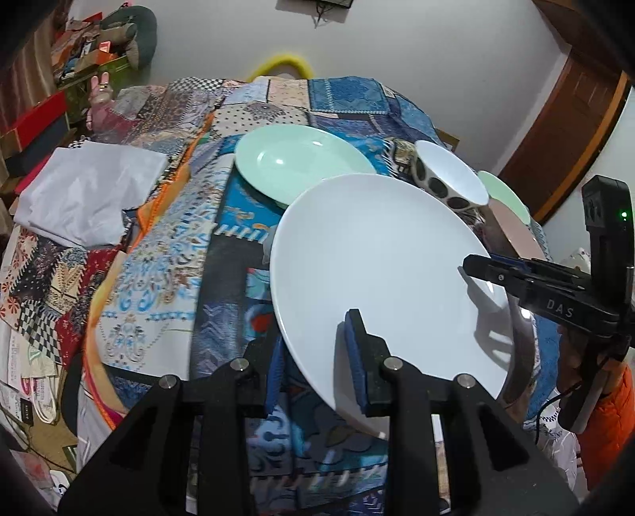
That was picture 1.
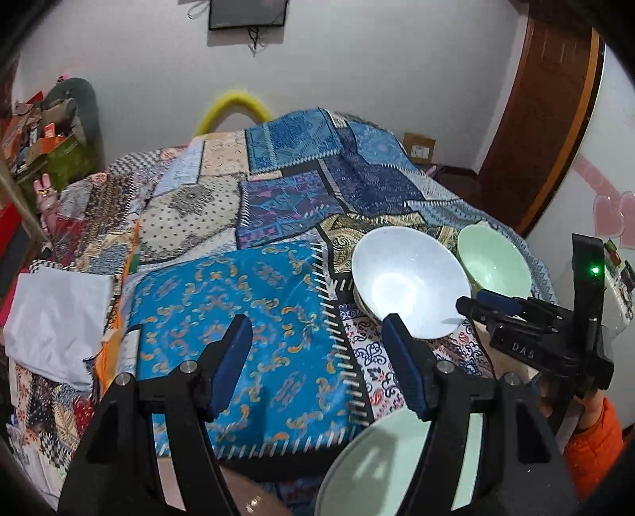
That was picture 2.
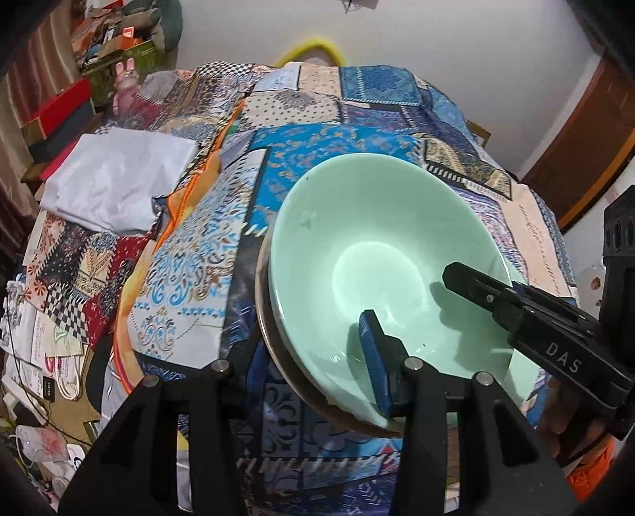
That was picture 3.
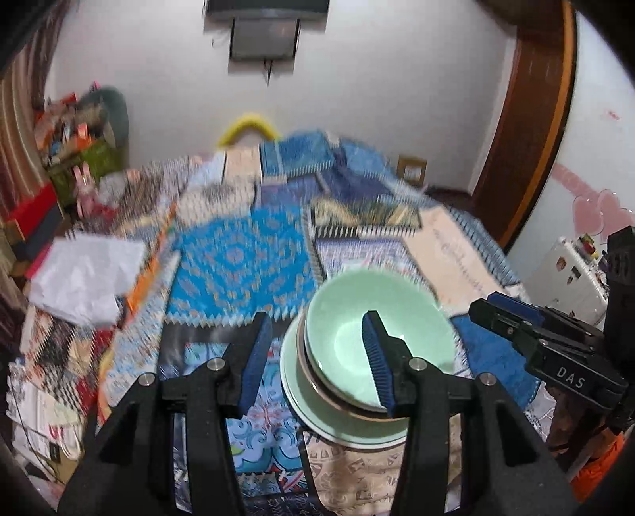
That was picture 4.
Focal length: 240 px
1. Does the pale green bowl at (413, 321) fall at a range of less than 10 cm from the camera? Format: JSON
{"answer": false}
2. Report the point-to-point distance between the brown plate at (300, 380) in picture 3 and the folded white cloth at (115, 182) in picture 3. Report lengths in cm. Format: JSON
{"answer_cm": 60.1}
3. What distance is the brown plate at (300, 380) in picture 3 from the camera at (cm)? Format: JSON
{"answer_cm": 8.5}
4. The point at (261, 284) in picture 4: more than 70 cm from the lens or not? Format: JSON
{"answer": false}
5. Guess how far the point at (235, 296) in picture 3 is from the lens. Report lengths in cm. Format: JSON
{"answer_cm": 19.0}
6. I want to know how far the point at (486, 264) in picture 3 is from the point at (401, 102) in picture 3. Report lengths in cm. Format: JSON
{"answer_cm": 69.9}
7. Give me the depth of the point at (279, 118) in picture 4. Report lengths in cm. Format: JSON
{"answer_cm": 144.1}
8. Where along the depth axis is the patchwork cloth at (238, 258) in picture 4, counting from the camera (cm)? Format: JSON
{"answer_cm": 38.4}
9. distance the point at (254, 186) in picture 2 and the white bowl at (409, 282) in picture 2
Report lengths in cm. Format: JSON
{"answer_cm": 39.7}
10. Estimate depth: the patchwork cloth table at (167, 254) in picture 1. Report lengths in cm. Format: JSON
{"answer_cm": 19.2}
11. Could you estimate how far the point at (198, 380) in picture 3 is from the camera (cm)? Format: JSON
{"answer_cm": 6.7}
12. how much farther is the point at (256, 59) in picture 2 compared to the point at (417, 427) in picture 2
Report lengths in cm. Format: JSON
{"answer_cm": 82.1}
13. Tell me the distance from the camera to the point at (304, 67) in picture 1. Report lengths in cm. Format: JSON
{"answer_cm": 118.4}
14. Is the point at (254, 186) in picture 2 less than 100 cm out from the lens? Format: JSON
{"answer": true}
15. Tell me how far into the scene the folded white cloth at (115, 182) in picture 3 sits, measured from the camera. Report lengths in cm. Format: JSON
{"answer_cm": 39.9}
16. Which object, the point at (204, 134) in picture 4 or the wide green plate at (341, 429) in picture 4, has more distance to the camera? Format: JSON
{"answer": "point at (204, 134) in picture 4"}
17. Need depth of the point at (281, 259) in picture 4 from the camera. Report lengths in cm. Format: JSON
{"answer_cm": 39.0}
